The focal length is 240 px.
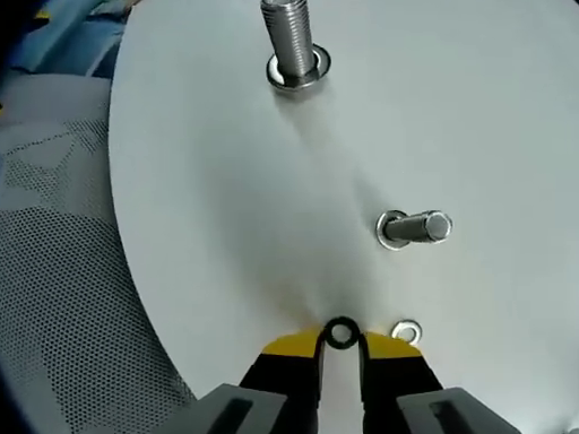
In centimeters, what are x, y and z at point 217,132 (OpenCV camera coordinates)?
(-4.7, -5.3, 14.3)

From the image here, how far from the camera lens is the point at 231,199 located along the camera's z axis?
0.449 ft

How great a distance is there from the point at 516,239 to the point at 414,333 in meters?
0.092

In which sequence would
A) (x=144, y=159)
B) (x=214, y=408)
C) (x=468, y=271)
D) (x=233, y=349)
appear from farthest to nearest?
(x=144, y=159) > (x=233, y=349) > (x=468, y=271) > (x=214, y=408)

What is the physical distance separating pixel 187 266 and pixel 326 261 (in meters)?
0.086

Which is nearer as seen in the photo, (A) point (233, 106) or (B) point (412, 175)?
(B) point (412, 175)

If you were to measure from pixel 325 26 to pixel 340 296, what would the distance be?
0.187 metres

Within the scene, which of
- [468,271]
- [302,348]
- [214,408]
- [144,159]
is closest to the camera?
[214,408]

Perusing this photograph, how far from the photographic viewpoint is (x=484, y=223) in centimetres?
10.8

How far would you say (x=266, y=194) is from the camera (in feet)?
0.436

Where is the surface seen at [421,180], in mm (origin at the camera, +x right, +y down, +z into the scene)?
(72, -21, 117)

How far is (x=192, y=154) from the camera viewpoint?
0.476 ft

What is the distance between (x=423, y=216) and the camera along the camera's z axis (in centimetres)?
6.7

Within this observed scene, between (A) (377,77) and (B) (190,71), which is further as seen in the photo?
(B) (190,71)

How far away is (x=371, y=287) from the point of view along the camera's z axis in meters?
0.119

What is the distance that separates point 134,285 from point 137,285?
0.023m

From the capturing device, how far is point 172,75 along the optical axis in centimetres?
15.9

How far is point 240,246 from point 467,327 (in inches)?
5.75

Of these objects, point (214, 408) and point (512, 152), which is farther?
point (512, 152)

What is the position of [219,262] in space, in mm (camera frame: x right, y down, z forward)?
(-41, 26, 135)

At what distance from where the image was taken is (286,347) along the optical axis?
0.088 metres

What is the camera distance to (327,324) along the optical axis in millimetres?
121

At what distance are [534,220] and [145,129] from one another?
0.296 metres
